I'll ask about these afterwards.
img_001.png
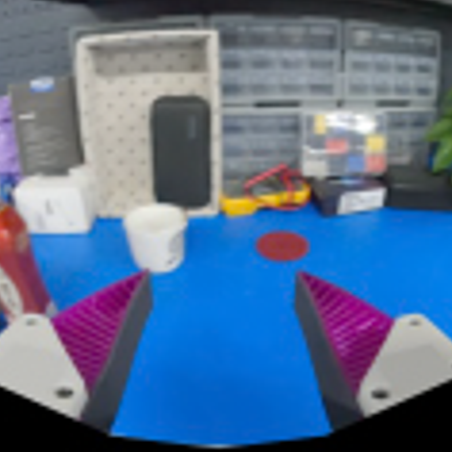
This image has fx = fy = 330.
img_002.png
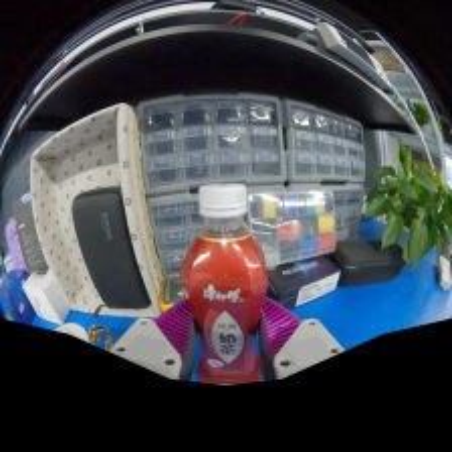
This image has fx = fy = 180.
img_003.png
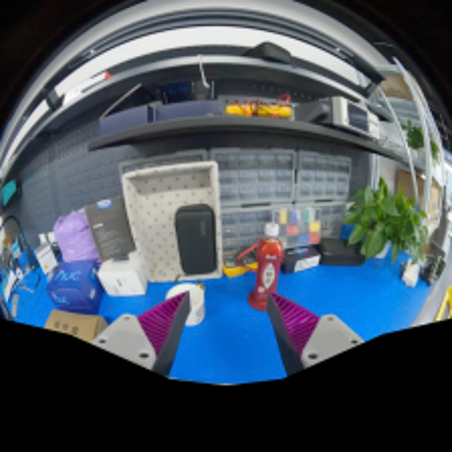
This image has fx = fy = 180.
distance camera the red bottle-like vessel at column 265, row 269 15.5 in
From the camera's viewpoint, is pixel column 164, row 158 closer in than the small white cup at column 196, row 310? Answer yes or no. no
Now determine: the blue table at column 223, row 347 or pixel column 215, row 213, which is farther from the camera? pixel column 215, row 213
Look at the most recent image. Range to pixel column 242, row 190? 21.7 in
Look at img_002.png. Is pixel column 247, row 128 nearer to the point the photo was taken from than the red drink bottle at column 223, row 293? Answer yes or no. no
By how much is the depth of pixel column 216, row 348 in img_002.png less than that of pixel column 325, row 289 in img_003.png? 13.7 in
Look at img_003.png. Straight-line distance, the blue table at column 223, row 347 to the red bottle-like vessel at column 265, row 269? 8.3 in
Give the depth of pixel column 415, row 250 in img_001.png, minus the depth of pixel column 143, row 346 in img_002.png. 17.9 in
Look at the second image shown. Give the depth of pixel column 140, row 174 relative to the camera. 10.4 in
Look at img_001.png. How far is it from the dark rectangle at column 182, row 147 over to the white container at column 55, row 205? 10.4 in
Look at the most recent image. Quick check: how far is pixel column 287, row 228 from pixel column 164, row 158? 17.8 in
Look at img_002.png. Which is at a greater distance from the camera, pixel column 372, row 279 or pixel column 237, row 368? pixel column 372, row 279
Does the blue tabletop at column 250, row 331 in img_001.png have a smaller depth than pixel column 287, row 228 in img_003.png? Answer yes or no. yes
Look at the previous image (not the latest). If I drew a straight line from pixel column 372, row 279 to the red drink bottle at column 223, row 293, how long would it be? 14.7 in
